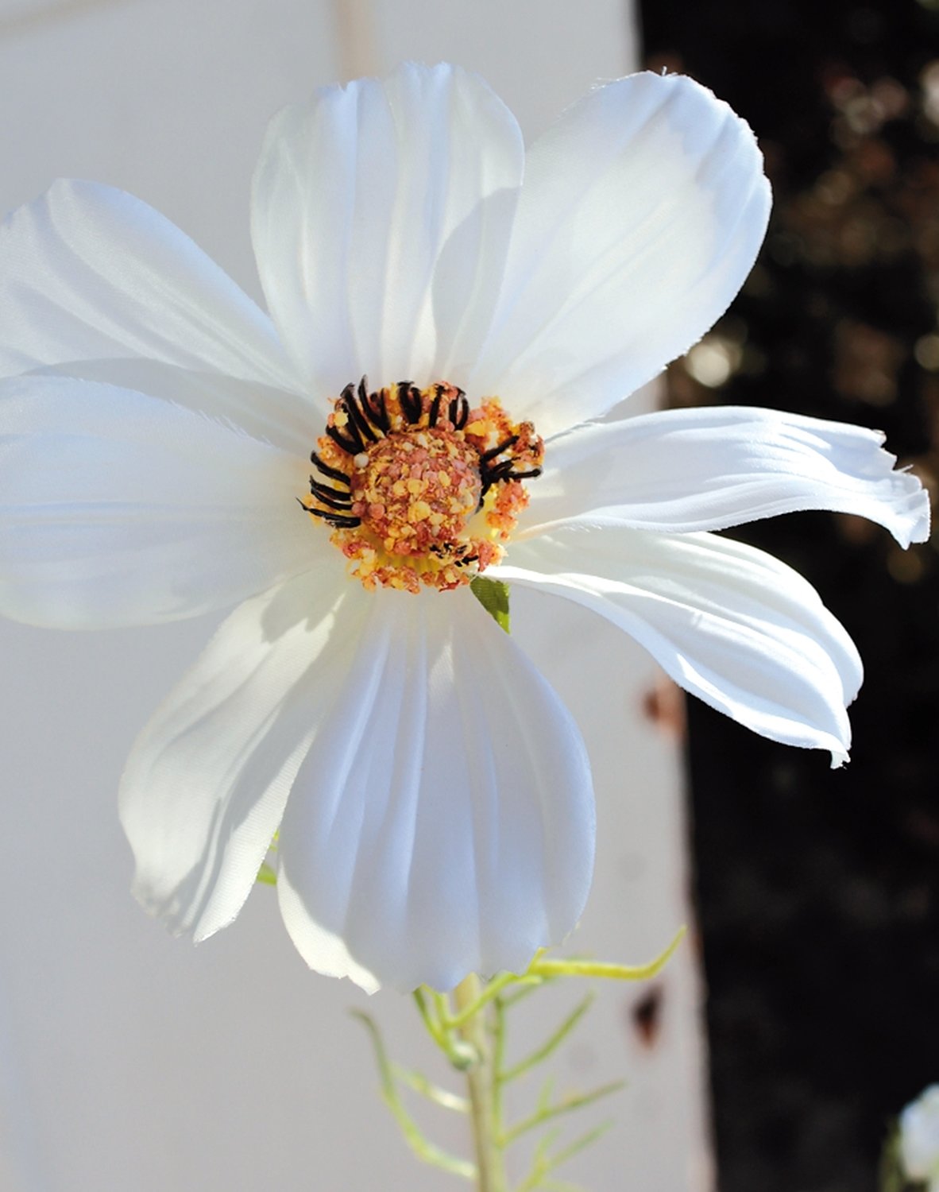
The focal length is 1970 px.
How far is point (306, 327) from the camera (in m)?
0.142
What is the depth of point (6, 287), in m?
0.137
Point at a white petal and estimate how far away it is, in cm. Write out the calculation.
Pixel: (435, 807)
Edge pixels: (410, 986), (467, 593)
Apparent size = sqrt((467 - 410)^2 + (986 - 593)^2) = 397 px
Physical size ≈ 2.9 cm
Distance from the camera = focal length * physical size / apparent size = 1970 * 2.9 / 397 = 14.4 cm
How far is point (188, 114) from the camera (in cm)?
20.0
